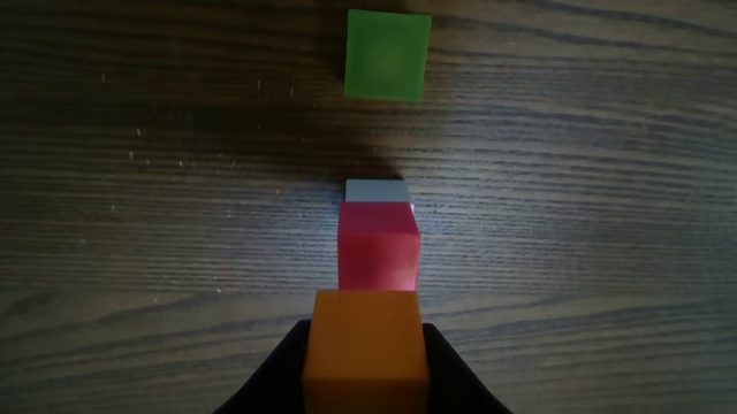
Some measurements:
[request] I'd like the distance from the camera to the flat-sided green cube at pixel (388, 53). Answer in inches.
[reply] It's about 4.6 in away.
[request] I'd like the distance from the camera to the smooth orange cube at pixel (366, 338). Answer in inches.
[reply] It's about 3.2 in away.
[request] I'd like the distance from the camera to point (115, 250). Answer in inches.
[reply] It's about 6.7 in away.
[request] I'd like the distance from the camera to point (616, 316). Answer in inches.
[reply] It's about 7.6 in away.
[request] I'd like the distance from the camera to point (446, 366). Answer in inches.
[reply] It's about 2.8 in away.
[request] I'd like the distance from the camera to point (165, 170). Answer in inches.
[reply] It's about 6.2 in away.
